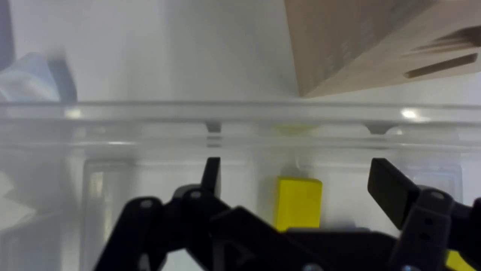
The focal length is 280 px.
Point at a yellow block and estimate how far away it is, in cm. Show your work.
Location: (299, 203)
Edges: (275, 203), (320, 206)
Apparent span = sqrt((320 - 275)**2 + (206 - 203)**2) = 45 px
True span ~ 3.2 cm
Distance = focal length * true span / apparent span = 280 * 3.2 / 45 = 19.9 cm
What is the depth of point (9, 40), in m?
0.20
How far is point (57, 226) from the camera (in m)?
0.20
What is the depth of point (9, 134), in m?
0.19
